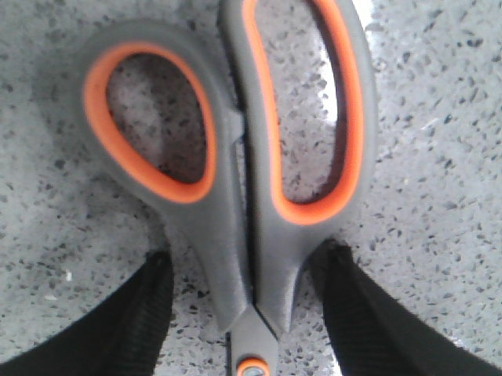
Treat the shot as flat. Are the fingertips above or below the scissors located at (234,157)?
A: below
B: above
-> A
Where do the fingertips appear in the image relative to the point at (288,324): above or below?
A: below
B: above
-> B
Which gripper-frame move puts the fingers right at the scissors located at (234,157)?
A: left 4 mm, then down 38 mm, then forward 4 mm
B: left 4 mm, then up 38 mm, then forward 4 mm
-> B
